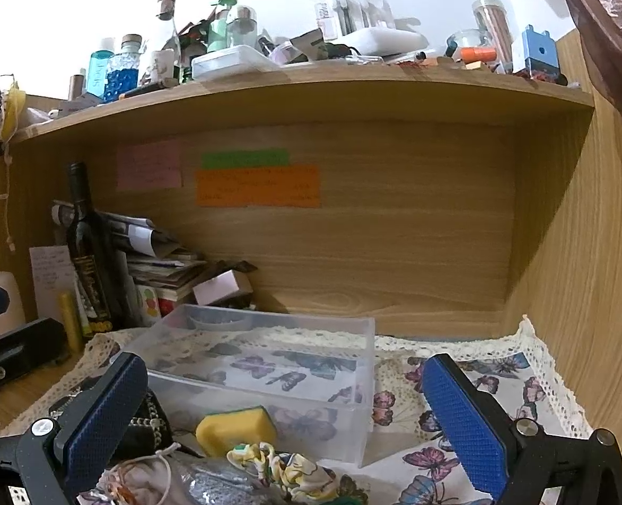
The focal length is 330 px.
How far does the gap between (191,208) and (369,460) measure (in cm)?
46.7

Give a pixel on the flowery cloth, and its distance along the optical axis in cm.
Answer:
[288, 472], 18.1 cm

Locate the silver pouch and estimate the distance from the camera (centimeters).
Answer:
[230, 493], 16.8 centimeters

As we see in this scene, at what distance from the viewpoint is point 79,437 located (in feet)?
0.18

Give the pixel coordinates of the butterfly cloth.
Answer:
(447, 493)

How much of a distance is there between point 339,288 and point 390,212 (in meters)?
0.14

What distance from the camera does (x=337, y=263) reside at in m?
0.52

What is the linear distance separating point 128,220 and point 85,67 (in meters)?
0.27

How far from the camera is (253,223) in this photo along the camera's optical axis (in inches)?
20.58

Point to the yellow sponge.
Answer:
(235, 430)

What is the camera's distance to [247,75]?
267mm

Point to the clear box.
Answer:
[294,366]

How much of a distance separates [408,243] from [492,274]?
0.15m

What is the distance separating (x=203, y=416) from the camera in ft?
0.87

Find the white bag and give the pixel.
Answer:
(145, 493)

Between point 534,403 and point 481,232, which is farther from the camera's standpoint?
point 481,232

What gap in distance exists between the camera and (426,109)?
0.36m

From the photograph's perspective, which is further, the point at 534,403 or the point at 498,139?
the point at 498,139

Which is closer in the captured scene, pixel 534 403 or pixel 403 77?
pixel 403 77

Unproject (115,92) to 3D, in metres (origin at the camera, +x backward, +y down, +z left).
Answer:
(-0.320, -0.204, 0.238)

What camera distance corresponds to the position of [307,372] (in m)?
0.40

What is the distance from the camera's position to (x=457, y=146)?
17.52 inches

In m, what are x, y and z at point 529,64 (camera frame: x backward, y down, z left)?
(-0.269, -0.218, -0.257)
